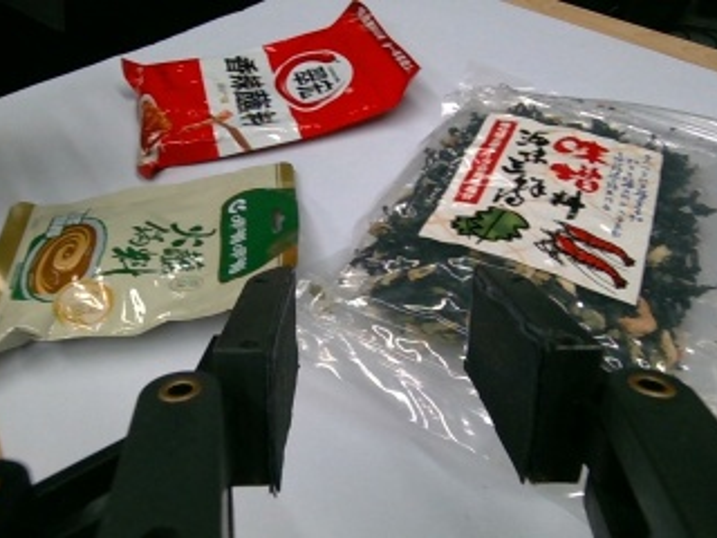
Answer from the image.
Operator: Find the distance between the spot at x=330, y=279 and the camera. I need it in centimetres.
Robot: 24.2 centimetres or so.
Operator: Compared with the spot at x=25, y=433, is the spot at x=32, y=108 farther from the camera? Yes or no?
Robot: yes
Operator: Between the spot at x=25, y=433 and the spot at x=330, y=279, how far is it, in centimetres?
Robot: Roughly 15.7 centimetres in a straight line.
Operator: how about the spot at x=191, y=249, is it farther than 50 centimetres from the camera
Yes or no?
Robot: no
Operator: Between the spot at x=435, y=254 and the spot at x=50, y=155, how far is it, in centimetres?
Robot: Roughly 30.5 centimetres.
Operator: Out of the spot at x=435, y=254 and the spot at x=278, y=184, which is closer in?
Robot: I'd say the spot at x=435, y=254.
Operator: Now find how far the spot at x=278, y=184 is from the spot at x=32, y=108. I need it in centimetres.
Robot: Close to 25.9 centimetres.
